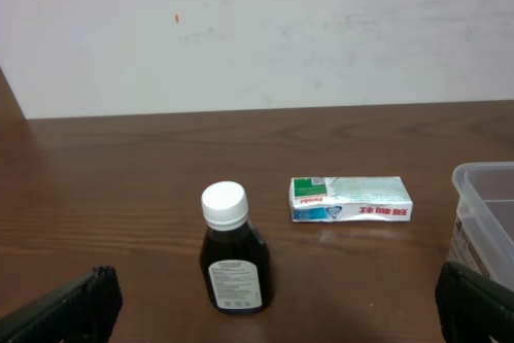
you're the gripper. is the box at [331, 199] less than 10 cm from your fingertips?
Nope.
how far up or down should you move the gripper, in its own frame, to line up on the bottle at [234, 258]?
Move the gripper 9.0 cm down.
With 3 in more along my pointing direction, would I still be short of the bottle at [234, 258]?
Yep.
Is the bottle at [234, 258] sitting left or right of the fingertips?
Left, that's it.
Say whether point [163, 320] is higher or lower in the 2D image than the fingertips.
In the 2D image, point [163, 320] appears lower than the fingertips.
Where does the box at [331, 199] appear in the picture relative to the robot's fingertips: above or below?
In the picture, the box at [331, 199] is above the robot's fingertips.
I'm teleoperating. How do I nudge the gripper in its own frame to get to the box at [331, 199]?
The gripper should go 6.1 cm right, 10.8 cm down and 21.4 cm forward.
